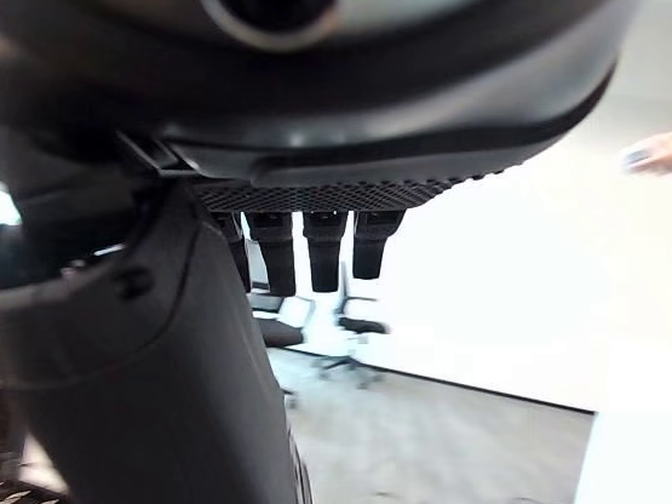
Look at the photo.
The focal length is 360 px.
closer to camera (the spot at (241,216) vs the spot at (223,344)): The spot at (223,344).
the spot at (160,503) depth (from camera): 59 mm.
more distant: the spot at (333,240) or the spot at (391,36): The spot at (333,240).
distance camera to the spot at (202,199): 73 mm.
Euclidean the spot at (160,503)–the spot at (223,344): 28 mm.
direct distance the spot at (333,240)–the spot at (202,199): 71 mm.
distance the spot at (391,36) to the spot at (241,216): 91 mm.
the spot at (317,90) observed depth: 48 mm.
